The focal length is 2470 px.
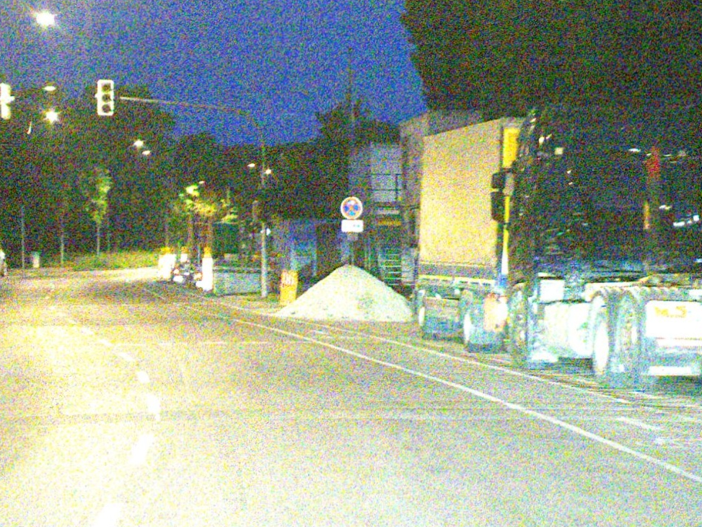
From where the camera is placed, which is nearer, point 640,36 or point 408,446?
point 408,446

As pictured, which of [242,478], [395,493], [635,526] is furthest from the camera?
[242,478]

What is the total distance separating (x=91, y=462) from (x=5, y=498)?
2735 millimetres

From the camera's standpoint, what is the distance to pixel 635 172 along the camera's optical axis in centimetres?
3405

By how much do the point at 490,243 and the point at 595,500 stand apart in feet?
77.9

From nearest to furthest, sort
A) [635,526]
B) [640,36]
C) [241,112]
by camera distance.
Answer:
[635,526] < [640,36] < [241,112]

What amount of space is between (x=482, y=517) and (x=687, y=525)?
1.24 metres

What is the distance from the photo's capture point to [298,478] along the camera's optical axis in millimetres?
17803

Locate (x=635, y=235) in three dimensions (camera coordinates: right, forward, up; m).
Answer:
(3.93, 34.02, 0.38)

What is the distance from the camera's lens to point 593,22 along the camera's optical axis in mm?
59285

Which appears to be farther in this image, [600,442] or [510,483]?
[600,442]

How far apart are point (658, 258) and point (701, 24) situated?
1572 cm

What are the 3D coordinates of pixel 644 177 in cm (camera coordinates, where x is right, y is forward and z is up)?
(407, 3410, 117)

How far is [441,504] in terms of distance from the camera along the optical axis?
1578 centimetres

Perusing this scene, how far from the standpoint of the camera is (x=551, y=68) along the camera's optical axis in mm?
65135

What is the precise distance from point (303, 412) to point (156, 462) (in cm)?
641

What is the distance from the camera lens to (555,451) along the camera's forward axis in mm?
20497

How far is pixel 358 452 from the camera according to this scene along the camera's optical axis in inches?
793

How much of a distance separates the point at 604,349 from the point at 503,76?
44.4 metres

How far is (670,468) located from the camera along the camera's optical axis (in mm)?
19017

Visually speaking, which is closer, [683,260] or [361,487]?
[361,487]

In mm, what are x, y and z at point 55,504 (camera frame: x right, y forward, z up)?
(-1909, 16070, -1544)

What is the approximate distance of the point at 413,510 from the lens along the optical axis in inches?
607
